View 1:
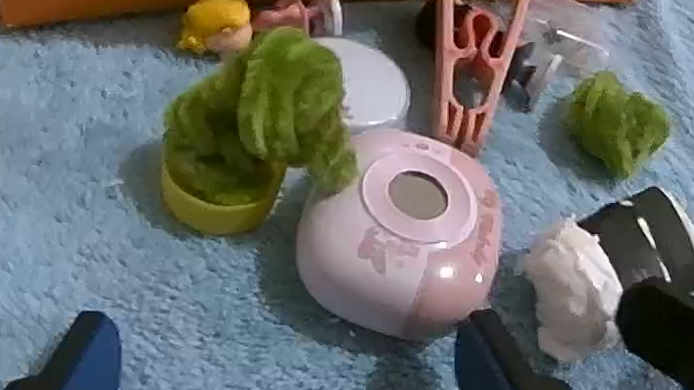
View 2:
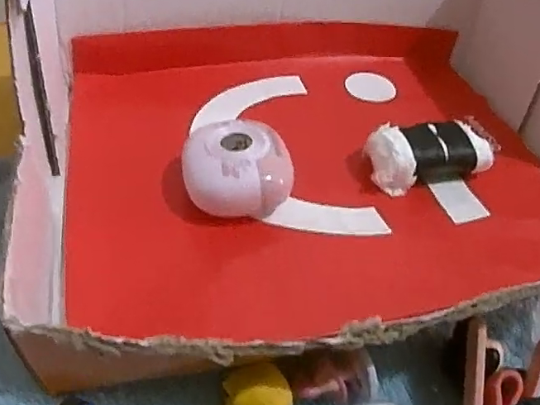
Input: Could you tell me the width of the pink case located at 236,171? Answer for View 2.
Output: Approx. 4.6 centimeters.
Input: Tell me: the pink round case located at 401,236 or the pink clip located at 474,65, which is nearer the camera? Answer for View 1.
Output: The pink round case.
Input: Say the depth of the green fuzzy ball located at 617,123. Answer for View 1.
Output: Approx. 16.5 centimeters.
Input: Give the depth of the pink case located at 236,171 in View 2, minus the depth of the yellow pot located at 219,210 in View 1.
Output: 6.1 centimeters.
